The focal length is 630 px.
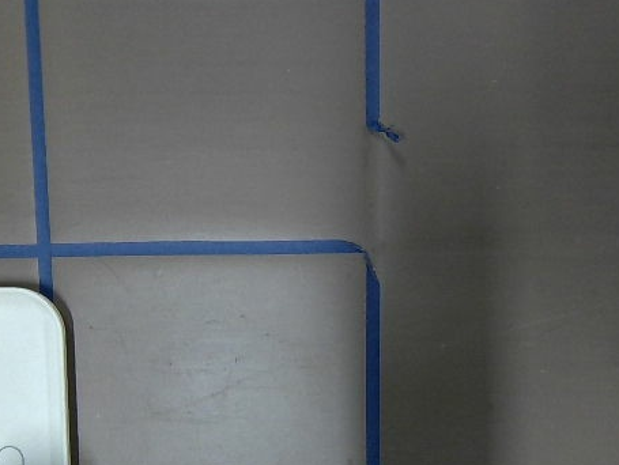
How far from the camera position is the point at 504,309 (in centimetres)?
45.3

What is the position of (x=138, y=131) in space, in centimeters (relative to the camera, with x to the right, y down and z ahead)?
(-12.2, -7.2, 46.1)

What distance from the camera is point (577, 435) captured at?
17.89 inches

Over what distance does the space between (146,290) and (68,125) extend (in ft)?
0.425

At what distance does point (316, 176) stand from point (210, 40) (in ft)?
0.394

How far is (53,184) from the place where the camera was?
1.529 ft

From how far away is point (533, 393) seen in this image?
0.455m

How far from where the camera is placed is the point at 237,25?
453 mm

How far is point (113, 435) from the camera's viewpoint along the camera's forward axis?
1.555 ft

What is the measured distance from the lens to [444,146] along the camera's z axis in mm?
450

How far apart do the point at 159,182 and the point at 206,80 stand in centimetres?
8.0

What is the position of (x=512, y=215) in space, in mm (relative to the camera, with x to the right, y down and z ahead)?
(146, -12, 449)

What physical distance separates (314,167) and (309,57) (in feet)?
0.252

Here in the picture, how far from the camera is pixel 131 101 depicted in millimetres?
460

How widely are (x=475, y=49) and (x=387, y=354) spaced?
0.742 feet

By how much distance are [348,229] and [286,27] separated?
5.81 inches

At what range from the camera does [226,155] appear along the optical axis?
0.458 m

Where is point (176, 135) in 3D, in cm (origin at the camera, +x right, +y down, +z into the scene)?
(-9.5, -6.9, 46.0)
